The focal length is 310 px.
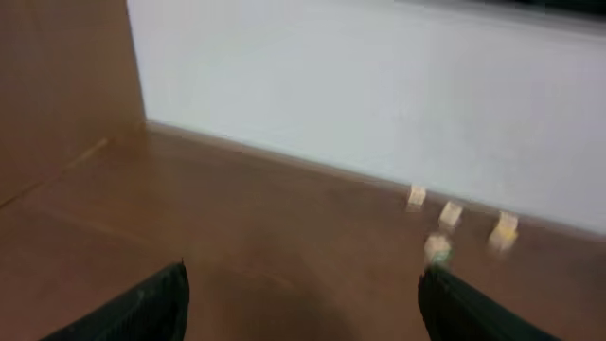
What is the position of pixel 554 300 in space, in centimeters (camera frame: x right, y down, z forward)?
(39.8, 20.8, 48.8)

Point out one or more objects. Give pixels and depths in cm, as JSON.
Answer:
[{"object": "white wall", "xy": [380, 85], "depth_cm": 59.6}]

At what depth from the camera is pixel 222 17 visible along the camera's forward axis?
0.61 meters

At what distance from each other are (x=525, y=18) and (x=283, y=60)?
0.42m

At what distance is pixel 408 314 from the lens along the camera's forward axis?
434 millimetres

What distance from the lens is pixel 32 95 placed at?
1.674ft

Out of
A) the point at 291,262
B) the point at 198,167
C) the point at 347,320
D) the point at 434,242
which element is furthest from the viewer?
the point at 198,167

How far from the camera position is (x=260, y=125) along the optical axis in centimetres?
72.2

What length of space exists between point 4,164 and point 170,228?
0.29 meters

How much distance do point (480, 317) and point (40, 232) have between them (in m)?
0.61

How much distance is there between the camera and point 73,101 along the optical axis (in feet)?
1.92

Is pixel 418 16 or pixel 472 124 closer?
pixel 418 16

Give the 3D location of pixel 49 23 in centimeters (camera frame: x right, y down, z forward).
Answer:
(-42.9, -24.7, 50.9)

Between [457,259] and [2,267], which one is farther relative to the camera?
[457,259]

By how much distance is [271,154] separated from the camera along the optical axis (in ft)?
2.42

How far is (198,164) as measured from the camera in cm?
67.2

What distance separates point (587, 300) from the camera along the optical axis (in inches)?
19.53

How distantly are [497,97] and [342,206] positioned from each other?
34.6cm
